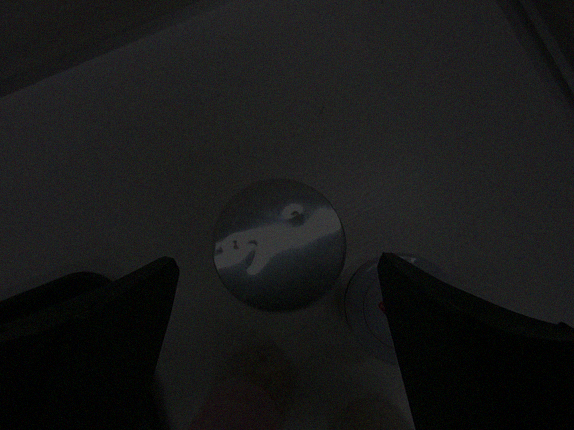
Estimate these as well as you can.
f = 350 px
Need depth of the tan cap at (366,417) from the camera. 27.2 cm.
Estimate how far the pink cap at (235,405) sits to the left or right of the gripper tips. Left: 2.3 cm.
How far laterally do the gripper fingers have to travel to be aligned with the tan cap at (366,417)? Right: 6.5 cm.
